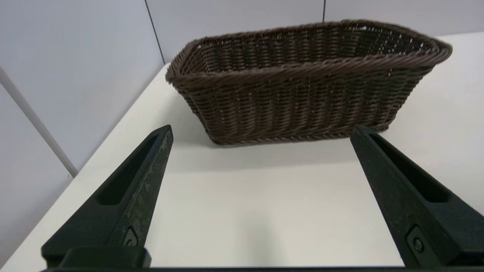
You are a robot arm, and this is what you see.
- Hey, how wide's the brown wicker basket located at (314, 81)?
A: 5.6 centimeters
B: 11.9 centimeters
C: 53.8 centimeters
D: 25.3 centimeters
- D
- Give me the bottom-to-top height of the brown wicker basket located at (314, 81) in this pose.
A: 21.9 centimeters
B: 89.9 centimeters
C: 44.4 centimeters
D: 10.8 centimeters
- D
